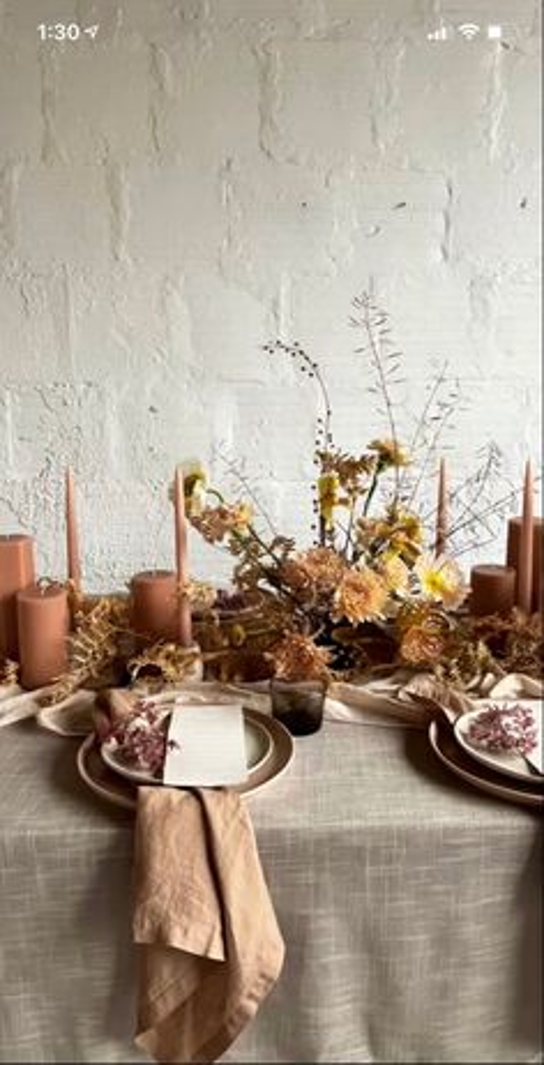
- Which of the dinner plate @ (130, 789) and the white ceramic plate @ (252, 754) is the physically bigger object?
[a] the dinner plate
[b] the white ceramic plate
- [a]
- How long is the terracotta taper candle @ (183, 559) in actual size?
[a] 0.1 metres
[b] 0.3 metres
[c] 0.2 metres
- [b]
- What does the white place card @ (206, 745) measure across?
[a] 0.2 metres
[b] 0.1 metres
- [b]
